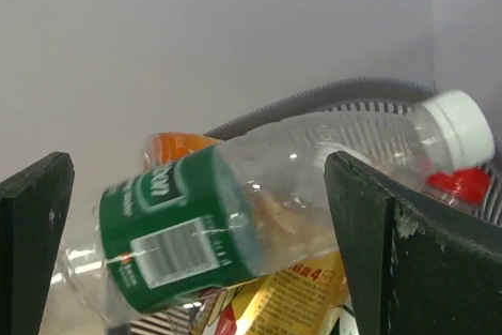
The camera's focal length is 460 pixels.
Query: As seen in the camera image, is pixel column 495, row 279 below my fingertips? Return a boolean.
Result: True
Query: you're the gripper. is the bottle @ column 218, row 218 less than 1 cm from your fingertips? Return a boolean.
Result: False
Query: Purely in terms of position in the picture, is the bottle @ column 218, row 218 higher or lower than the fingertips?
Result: Lower
